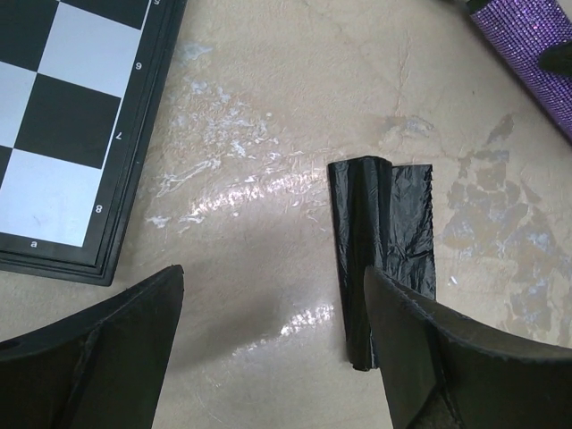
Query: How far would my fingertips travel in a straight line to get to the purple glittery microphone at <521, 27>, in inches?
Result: 9.0 inches
